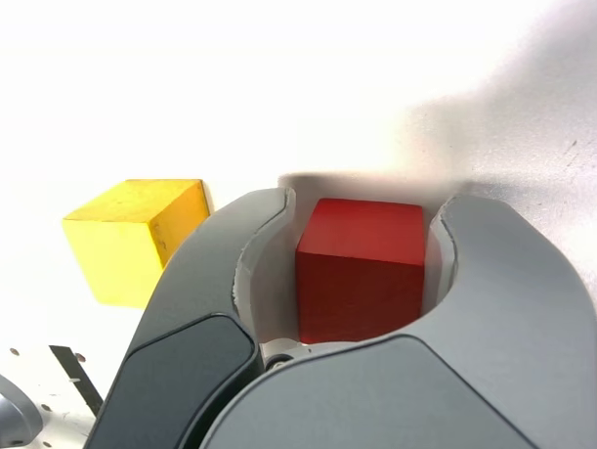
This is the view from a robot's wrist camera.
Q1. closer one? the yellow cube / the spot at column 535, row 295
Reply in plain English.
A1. Going with the spot at column 535, row 295.

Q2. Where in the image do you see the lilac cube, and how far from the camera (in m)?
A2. I can't spot any lilac cube.

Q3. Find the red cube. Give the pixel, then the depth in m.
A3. column 361, row 268, 0.113 m

